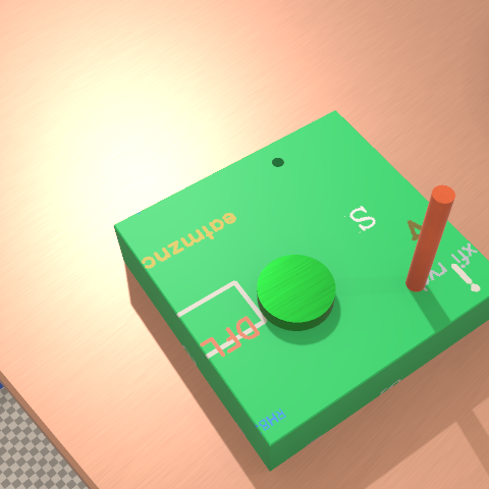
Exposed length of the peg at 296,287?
0.7 centimetres
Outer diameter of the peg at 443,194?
0.8 centimetres
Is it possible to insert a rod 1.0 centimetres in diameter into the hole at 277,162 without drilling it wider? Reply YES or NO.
NO
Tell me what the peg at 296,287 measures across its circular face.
3.0 centimetres
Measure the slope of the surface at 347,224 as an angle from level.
0 deg
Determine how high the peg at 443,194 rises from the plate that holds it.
5.7 centimetres
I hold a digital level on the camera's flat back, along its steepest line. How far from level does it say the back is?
34 deg
